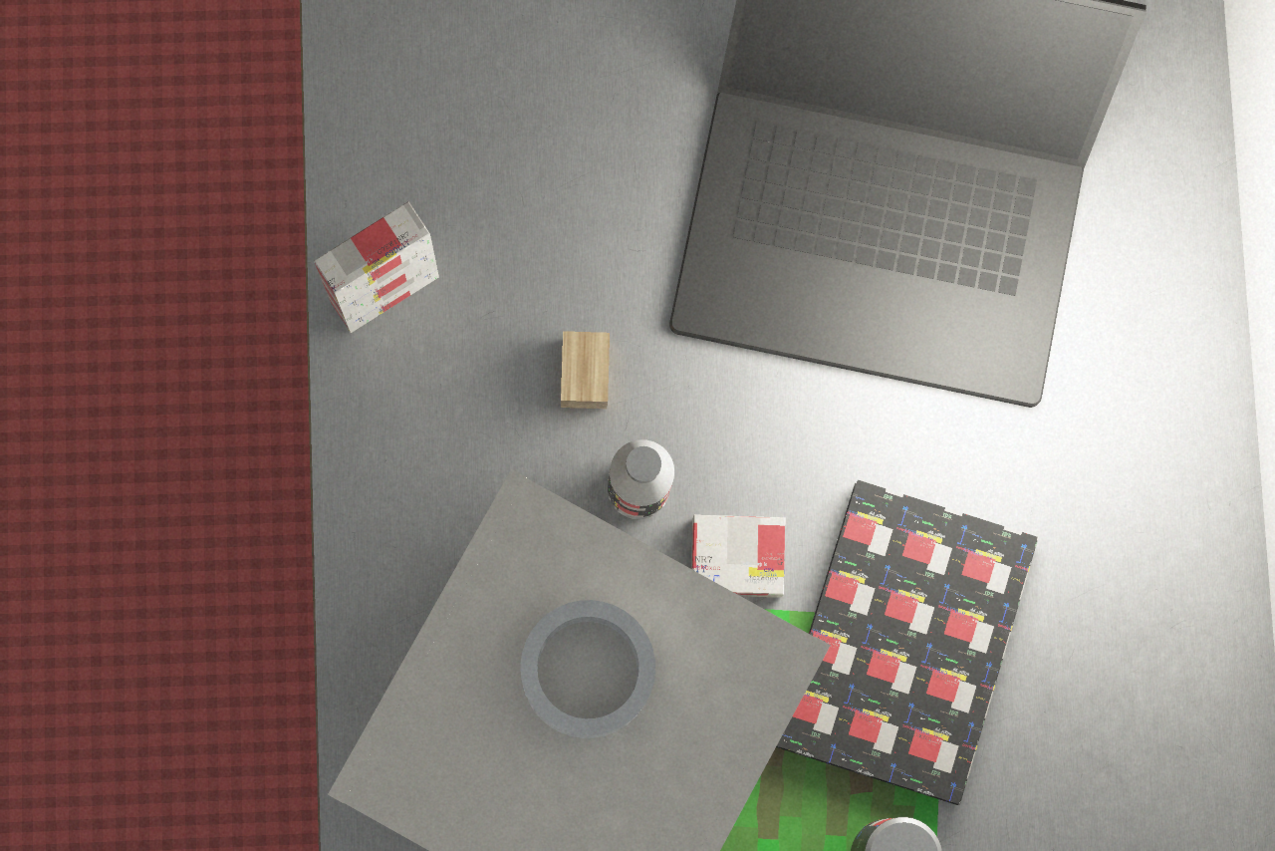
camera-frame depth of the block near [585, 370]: 2.40 m.
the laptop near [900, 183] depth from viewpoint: 2.46 m.
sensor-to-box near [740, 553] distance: 2.39 m.
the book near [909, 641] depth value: 2.39 m.
